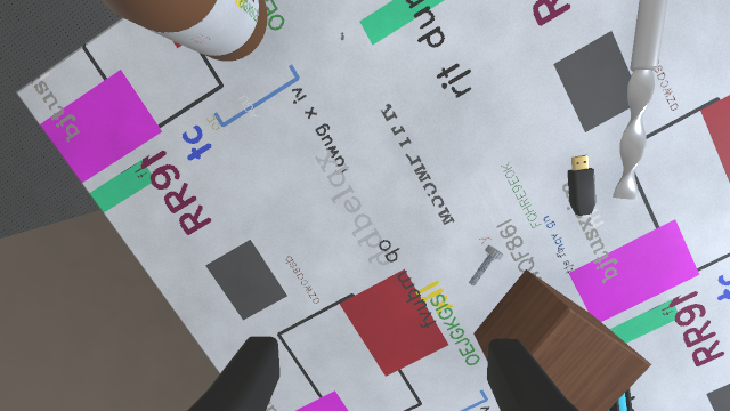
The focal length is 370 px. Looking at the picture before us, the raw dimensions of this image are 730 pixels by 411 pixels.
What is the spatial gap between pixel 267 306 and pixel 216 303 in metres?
0.031

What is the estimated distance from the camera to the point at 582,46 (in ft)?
0.612

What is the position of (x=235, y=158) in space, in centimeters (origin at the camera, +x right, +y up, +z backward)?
(-7.1, 2.6, -20.2)

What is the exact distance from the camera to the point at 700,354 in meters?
0.218

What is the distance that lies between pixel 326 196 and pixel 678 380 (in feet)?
0.776

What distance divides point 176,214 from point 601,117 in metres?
0.236

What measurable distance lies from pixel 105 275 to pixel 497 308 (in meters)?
0.626

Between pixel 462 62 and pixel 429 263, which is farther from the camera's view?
pixel 429 263

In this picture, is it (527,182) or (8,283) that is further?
(8,283)

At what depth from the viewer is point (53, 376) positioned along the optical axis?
0.452 metres

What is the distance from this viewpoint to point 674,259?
207 millimetres

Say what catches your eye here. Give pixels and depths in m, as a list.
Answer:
- bolt [486,264]: 0.204 m
- plug [582,186]: 0.192 m
- block [565,344]: 0.166 m

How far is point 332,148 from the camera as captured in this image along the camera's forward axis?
200 millimetres

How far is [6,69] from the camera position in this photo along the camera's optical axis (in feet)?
3.462

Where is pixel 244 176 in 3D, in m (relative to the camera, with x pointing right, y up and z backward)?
(-0.066, 0.016, -0.204)

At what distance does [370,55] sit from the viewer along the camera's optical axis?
19.0 centimetres

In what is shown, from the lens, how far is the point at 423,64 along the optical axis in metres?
0.190
